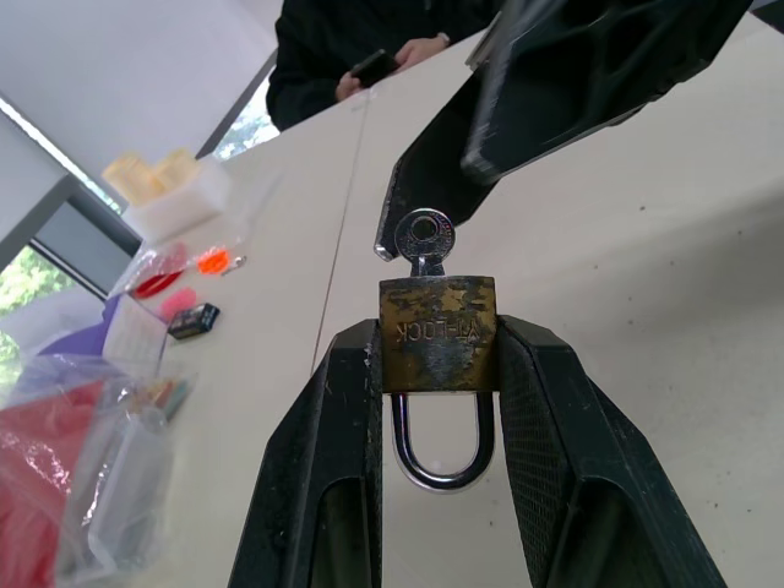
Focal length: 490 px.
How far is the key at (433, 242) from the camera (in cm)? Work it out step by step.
Real size ≈ 1.3 cm
Opposite edges: (396, 242), (453, 242)
Size in the image = 453 - 396 = 57 px
Depth = focal length × real size / size in the image = 490 × 1.3 / 57 = 11.2 cm
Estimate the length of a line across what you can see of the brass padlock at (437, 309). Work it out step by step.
Real size ≈ 6.0 cm
Opposite edges: (435, 210), (441, 490)
Size in the image = √((441 - 435)² + (490 - 210)²) = 280 px
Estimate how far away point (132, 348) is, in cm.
39.4
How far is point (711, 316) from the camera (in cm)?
22.3
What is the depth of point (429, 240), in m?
0.106
